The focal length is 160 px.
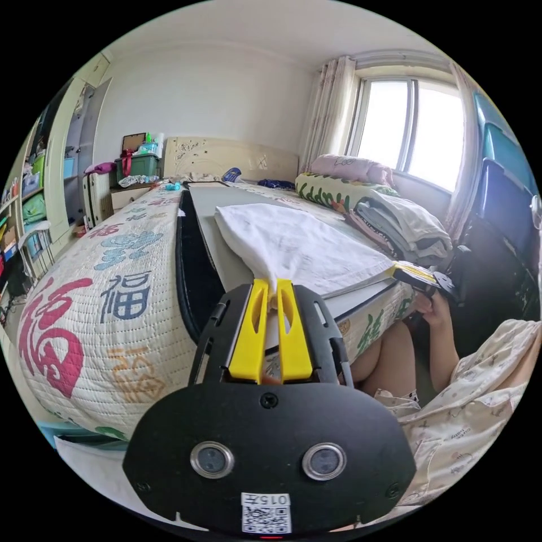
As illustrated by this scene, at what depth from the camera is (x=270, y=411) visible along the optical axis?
0.04 meters

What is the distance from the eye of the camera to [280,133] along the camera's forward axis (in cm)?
262.3

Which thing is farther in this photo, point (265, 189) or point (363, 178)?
point (265, 189)

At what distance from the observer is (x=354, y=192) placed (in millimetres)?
1306

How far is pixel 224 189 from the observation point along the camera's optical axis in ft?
4.95

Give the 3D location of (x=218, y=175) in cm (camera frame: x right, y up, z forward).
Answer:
(-101.5, 189.9, 254.0)

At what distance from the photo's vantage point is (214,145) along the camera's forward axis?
2253mm

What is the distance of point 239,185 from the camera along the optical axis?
2152 mm

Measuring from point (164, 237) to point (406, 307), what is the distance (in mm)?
994

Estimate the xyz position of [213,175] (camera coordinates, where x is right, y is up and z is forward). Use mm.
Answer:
(-1074, 1836, 2437)

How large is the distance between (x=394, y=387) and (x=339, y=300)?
60.6 centimetres

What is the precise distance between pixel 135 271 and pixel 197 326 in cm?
22.7

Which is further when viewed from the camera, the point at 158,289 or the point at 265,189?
the point at 265,189

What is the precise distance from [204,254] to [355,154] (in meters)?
3.29

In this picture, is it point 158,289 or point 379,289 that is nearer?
point 158,289

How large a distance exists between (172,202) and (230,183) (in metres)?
1.81

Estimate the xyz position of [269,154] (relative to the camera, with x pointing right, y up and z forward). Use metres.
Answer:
(-0.063, 2.591, 2.799)

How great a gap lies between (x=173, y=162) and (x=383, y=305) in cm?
341.0

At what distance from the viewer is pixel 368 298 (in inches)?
12.53

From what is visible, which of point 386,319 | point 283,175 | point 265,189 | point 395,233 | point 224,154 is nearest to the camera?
point 386,319

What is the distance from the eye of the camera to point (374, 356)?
0.57 metres

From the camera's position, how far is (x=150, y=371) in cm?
16.4

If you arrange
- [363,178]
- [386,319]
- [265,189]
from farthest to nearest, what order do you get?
[265,189] → [363,178] → [386,319]
